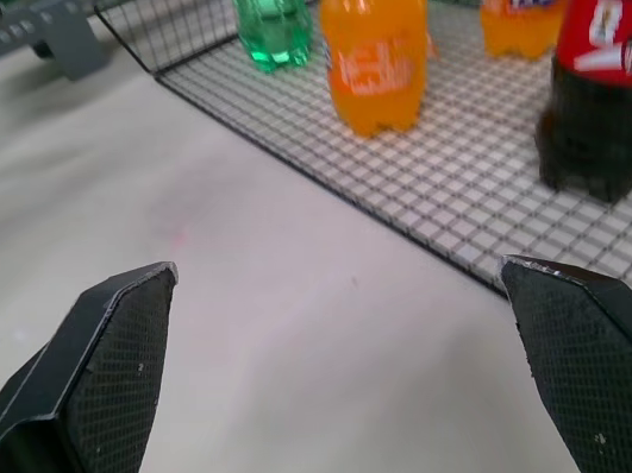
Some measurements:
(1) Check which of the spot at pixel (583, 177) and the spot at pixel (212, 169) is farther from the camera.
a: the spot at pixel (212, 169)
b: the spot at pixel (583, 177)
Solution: a
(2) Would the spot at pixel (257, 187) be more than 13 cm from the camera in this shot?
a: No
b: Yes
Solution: b
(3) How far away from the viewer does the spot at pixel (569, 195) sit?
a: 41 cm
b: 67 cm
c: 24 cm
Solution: c
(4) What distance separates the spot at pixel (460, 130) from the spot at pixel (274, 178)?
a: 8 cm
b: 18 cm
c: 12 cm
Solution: c
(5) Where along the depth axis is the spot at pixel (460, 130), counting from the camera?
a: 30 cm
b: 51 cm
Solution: a
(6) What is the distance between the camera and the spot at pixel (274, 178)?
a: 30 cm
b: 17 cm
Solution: a
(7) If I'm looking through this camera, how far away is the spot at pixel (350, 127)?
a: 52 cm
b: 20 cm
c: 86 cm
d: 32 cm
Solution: d
